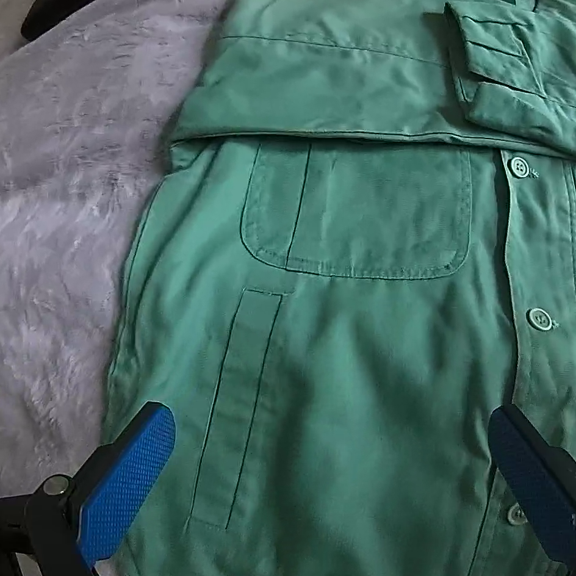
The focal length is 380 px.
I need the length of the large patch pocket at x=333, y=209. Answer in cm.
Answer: Somewhere around 12.5 centimeters.
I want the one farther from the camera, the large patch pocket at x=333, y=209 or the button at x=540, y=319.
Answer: Farther: the large patch pocket
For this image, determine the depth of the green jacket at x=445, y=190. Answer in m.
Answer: 0.196 meters or so.
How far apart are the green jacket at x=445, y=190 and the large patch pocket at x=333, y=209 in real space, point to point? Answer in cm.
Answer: The distance is about 6.4 centimeters.
